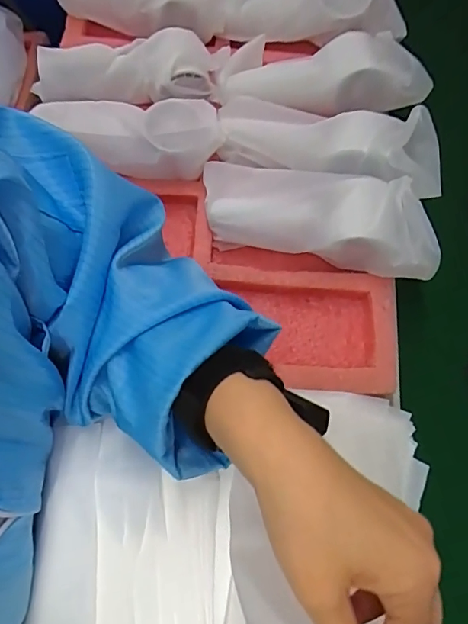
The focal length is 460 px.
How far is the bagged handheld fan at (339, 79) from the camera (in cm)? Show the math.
Edges: (220, 88), (427, 72)
Physical size ≈ 19.5 cm
Apparent size = √((427 − 220)² + (88 − 72)²) = 208 px
Depth = focal length × physical size ÷ apparent size = 460 × 19.5 ÷ 208 = 43.1 cm
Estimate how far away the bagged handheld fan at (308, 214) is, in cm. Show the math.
Edges: (205, 211), (434, 230)
Physical size ≈ 19.9 cm
Apparent size = √((434 − 205)² + (230 − 211)²) = 230 px
Depth = focal length × physical size ÷ apparent size = 460 × 19.9 ÷ 230 = 39.8 cm
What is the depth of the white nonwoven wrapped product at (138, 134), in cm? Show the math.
Edges: (31, 112), (216, 112)
Physical size ≈ 16.6 cm
Apparent size = 216 − 31 = 185 px
Depth = focal length × physical size ÷ apparent size = 460 × 16.6 ÷ 185 = 41.3 cm
